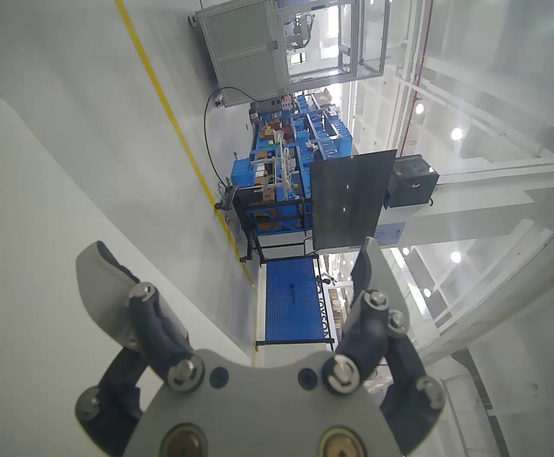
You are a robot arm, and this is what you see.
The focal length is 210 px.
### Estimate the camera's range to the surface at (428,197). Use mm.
2878

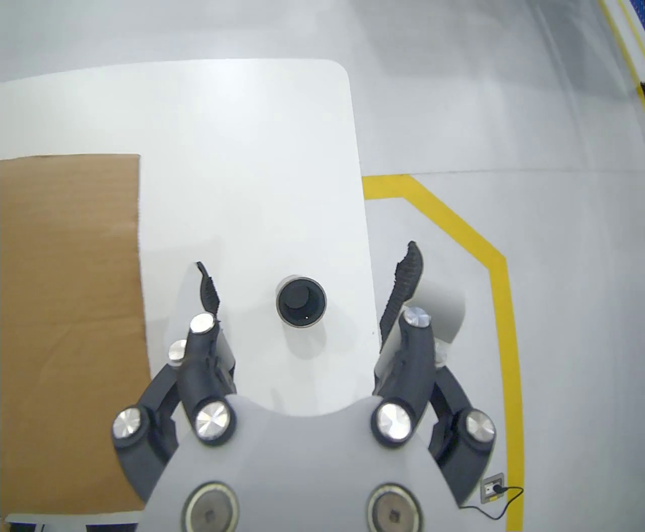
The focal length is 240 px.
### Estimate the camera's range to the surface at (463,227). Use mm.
1018

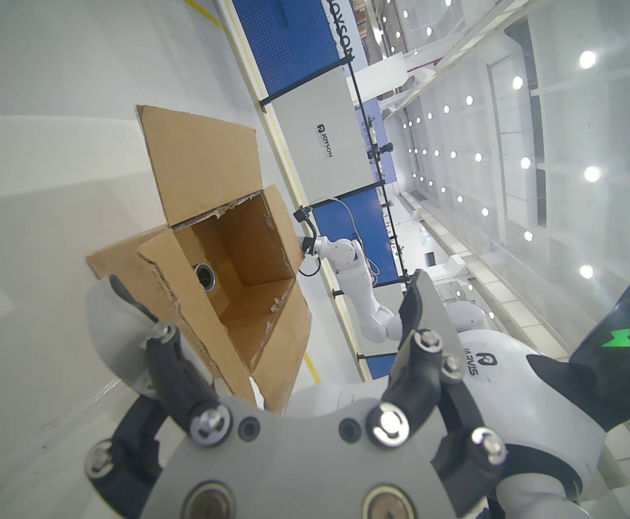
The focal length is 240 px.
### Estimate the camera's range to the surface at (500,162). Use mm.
4889

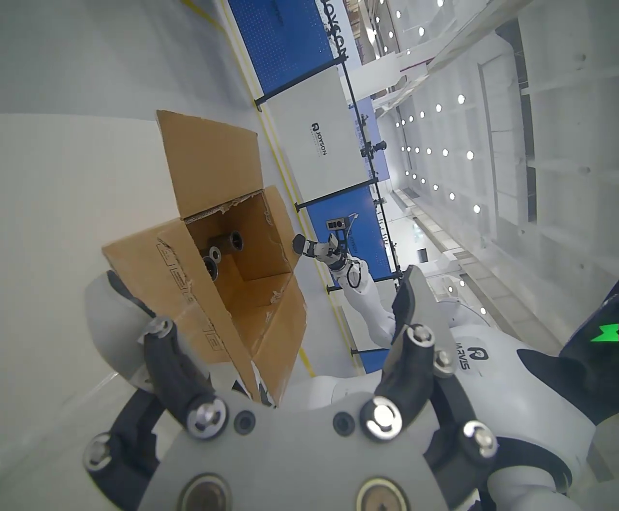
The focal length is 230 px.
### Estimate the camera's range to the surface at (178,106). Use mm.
1488

